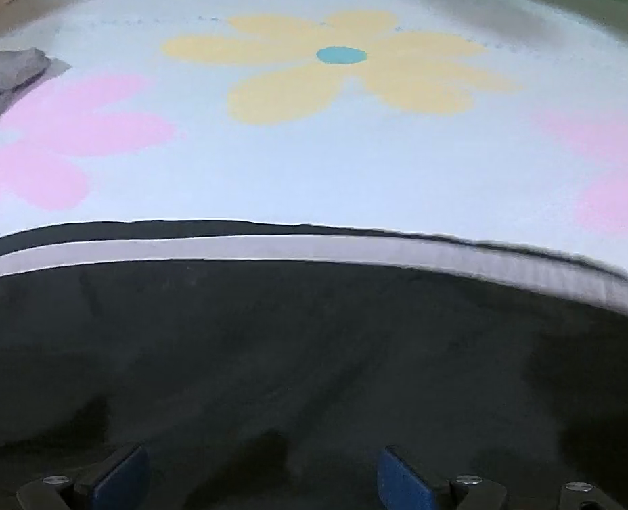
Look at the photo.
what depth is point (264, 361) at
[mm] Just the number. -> 247
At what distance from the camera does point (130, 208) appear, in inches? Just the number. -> 13.9
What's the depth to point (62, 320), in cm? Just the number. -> 24.2
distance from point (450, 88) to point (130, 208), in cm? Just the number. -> 34.4
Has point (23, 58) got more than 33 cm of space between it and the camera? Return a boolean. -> true
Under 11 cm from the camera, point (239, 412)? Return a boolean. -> false
